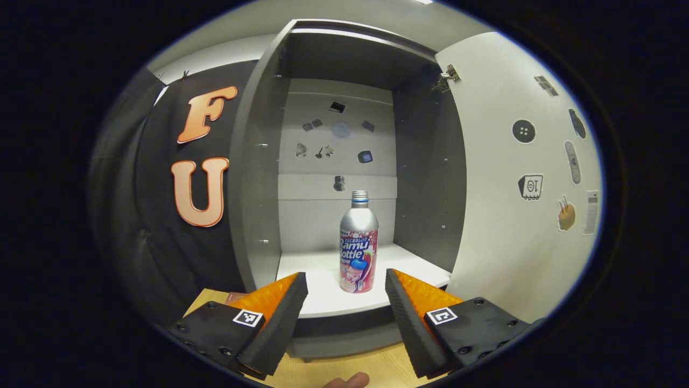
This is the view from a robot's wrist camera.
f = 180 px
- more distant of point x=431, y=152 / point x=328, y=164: Point x=328, y=164.
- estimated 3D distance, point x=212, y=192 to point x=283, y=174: 0.37 m.
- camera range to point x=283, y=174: 0.44 m.
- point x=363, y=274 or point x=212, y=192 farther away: Point x=212, y=192.
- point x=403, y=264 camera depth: 0.37 m.
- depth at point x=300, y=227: 0.46 m.
